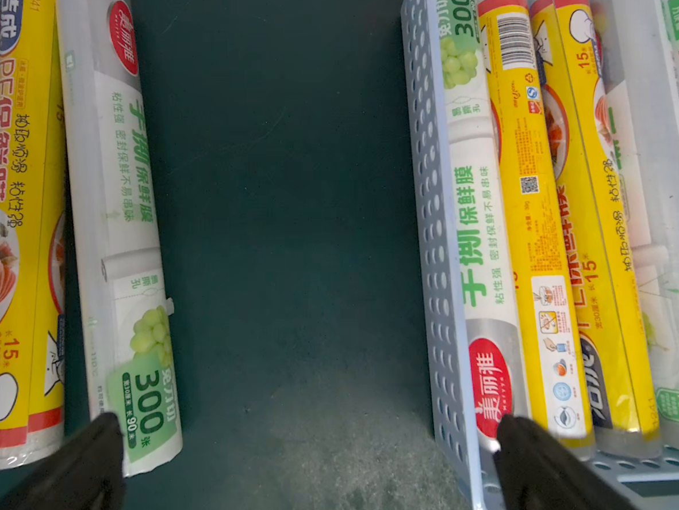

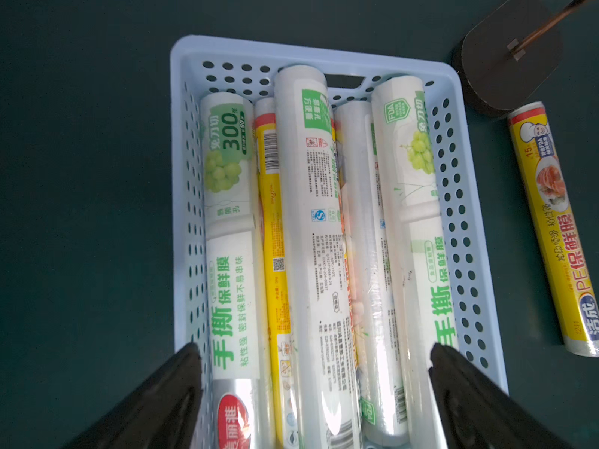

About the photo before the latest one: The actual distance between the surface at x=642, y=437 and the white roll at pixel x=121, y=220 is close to 331 mm.
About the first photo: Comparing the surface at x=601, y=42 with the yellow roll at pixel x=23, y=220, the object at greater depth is the surface at x=601, y=42.
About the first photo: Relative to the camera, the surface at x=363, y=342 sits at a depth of 275 mm.
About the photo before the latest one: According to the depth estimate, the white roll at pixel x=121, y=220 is 224 mm from the camera.
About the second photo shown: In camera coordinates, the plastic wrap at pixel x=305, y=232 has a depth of 189 mm.
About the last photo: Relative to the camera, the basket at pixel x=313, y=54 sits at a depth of 205 mm.
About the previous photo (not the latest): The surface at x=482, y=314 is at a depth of 235 mm.
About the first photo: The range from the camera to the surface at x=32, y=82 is 236 mm.
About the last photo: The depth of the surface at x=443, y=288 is 188 mm.
